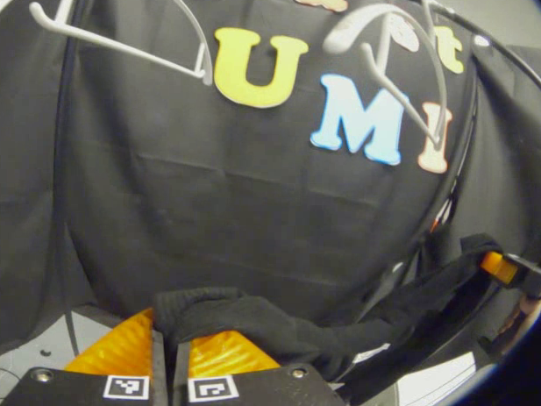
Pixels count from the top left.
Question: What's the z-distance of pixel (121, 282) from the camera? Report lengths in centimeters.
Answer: 108.3 cm

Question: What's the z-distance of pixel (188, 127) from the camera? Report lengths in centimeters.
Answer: 89.5 cm

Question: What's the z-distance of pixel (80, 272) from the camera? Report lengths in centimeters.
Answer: 103.3 cm

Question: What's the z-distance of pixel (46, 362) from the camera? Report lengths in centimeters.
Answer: 71.7 cm

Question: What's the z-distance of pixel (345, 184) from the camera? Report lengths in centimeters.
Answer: 102.1 cm

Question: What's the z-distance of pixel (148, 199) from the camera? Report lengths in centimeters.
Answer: 96.5 cm

